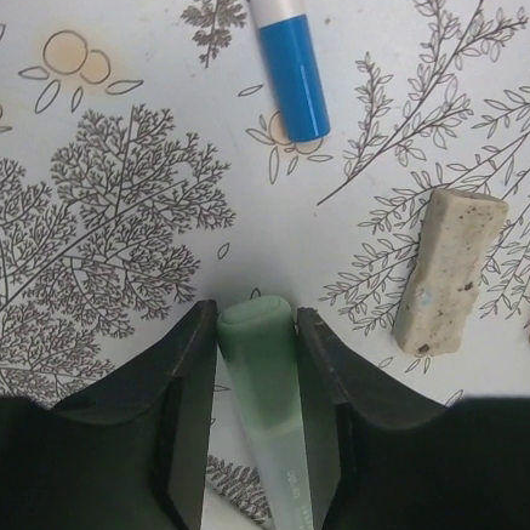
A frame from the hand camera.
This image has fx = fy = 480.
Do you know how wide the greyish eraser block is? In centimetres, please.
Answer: Looks like 2.0cm.
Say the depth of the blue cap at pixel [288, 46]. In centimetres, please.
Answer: Maybe 11.7cm.
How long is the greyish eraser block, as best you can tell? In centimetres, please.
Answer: Looks like 5.5cm.
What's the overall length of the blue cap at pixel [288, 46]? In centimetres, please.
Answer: Maybe 3.0cm.
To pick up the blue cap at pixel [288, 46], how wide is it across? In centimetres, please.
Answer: Something like 1.2cm.
